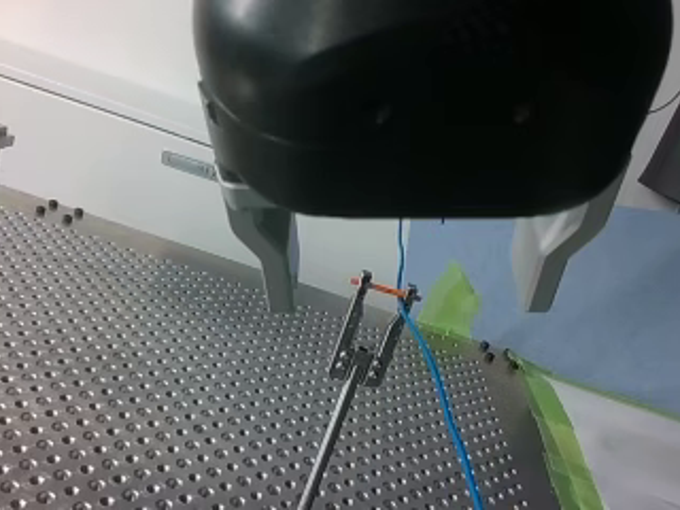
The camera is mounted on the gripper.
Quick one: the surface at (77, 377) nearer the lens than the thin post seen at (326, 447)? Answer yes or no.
no
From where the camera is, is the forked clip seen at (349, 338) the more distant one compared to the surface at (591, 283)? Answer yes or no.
no
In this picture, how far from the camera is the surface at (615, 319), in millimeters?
1000
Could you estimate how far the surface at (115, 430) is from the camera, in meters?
0.427
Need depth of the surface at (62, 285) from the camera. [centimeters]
58.7
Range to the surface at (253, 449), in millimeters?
459
